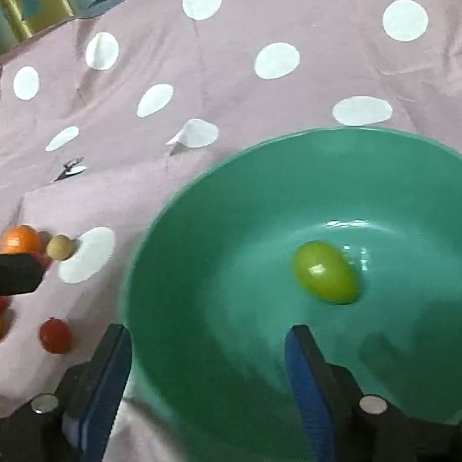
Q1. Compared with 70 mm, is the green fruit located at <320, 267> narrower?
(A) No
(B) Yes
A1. B

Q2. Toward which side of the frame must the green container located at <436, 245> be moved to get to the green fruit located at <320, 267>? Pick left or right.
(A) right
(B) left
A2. B

